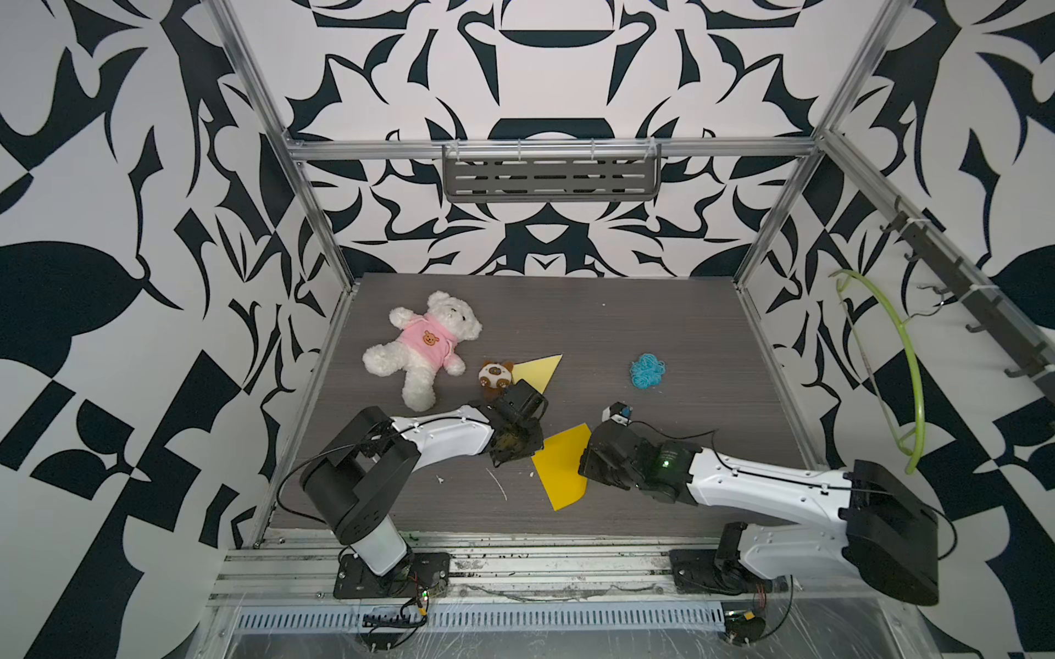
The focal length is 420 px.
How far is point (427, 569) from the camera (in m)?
0.750
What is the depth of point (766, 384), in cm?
102.1
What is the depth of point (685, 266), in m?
1.246
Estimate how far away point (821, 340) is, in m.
0.950
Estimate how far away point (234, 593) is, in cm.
73.6
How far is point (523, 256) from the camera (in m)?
1.205
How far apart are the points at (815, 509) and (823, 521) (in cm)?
1.3
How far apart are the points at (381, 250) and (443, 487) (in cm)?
67.6
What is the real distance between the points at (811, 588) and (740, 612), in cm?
13.4
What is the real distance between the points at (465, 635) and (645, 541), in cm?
36.4
